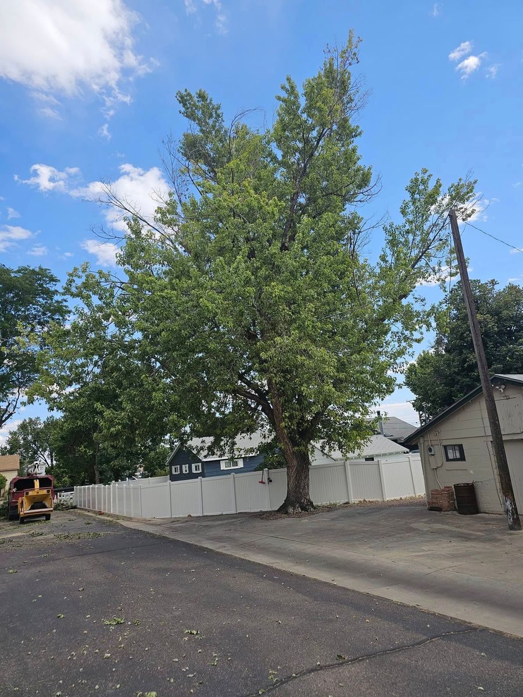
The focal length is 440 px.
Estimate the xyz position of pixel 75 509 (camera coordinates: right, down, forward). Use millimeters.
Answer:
(-13869, 12008, 33031)

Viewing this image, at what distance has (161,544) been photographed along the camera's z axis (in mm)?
12281

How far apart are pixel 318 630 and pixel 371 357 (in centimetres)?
884

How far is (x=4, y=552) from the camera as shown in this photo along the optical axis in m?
12.6

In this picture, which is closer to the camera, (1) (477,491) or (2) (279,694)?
(2) (279,694)

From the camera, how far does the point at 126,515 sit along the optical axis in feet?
74.6

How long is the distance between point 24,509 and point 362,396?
1949cm

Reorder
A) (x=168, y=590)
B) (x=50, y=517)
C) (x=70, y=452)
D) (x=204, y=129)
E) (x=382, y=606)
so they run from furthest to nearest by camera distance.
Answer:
(x=70, y=452)
(x=50, y=517)
(x=204, y=129)
(x=168, y=590)
(x=382, y=606)

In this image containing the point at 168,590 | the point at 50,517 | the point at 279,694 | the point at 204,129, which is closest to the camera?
the point at 279,694

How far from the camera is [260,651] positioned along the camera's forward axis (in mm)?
4480

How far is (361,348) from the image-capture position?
13188mm

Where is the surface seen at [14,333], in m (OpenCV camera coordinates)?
(-15.87, -0.99, 28.53)

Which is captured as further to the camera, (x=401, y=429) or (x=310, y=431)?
(x=401, y=429)

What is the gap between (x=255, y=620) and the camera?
17.9 feet

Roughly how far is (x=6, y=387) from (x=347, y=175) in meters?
25.4

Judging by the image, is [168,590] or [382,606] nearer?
[382,606]

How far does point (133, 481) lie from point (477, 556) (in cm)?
2207

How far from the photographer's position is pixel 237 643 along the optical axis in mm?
4727

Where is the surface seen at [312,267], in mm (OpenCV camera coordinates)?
(1571, -2477, 13555)

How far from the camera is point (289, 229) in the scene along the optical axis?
17000mm

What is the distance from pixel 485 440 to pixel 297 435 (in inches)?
240

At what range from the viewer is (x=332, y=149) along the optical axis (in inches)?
631

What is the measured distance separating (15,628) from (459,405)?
12085 millimetres
